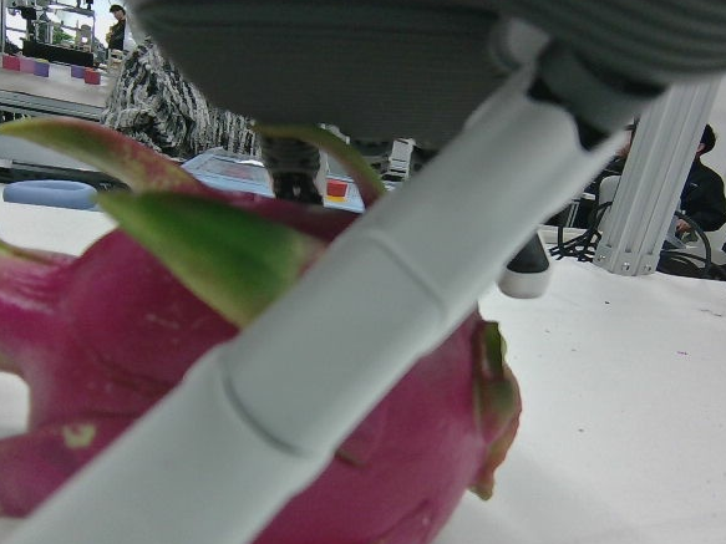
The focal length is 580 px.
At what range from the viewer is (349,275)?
68mm

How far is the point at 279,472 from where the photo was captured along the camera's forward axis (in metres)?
0.065

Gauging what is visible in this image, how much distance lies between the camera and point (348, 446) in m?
0.099

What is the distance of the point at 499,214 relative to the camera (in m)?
0.070

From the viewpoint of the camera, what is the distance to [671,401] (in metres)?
0.321

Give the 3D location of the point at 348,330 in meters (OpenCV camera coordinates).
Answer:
(-0.002, 0.007, 0.066)

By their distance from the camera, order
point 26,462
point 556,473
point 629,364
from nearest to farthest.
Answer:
point 26,462, point 556,473, point 629,364

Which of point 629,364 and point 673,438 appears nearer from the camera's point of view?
point 673,438

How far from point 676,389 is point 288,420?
0.341m

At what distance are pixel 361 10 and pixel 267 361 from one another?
46 mm

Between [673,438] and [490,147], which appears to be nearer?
[490,147]

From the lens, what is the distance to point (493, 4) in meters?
0.063

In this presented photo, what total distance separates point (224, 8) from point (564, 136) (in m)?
0.046

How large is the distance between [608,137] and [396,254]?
0.106 ft

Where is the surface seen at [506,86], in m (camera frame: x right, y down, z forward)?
(0.019, -0.025, 0.076)

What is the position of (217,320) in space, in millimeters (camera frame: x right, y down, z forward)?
(-23, 8, 91)

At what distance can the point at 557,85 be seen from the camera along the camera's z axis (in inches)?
2.74

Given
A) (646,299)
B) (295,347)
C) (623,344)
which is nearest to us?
(295,347)

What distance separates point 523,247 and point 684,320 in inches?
16.93

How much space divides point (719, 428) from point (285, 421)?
1.022 ft

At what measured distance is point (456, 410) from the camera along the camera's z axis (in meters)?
0.113

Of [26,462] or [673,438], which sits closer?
[26,462]

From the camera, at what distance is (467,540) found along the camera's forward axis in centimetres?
18.2
